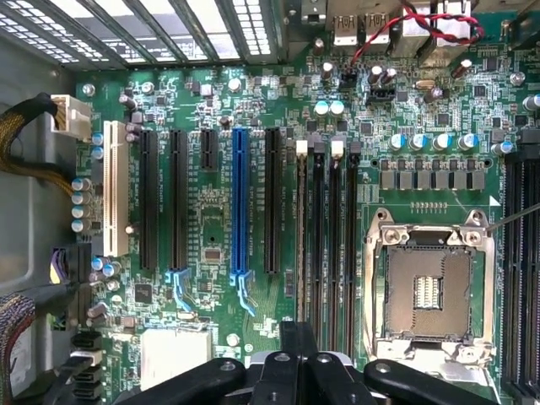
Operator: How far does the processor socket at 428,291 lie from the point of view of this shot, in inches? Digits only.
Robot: 8.0
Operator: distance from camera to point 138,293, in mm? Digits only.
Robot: 223
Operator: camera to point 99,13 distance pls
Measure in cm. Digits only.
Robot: 15.8
